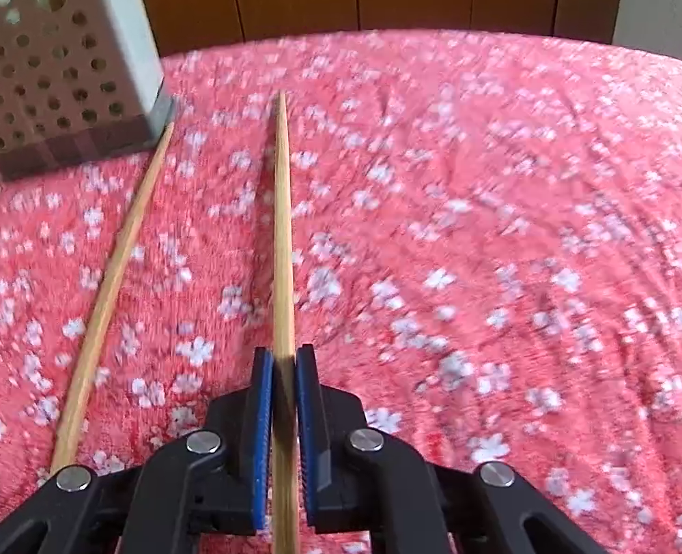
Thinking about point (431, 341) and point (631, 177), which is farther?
point (631, 177)

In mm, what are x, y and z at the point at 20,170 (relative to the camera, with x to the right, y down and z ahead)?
(-201, -66, 203)

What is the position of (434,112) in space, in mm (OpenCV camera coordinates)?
(56, -93, 226)

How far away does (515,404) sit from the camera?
0.126 m

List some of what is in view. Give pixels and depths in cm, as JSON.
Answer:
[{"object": "chopstick", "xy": [281, 234], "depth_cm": 16.3}, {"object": "perforated grey utensil holder", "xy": [39, 62], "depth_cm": 15.3}]

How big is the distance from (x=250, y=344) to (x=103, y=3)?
0.166m

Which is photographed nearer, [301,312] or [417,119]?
[301,312]

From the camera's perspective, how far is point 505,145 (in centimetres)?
20.8

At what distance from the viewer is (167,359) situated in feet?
0.449

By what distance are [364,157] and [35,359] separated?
17.6cm

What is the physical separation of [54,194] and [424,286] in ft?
0.662

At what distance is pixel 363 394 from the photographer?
0.427 feet

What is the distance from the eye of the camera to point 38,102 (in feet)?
0.564

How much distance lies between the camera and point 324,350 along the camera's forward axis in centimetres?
14.0

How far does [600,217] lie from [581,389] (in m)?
0.092

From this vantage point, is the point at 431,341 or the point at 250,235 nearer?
the point at 431,341

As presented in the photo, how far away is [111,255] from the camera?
16.6 cm

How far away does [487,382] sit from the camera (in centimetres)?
13.0
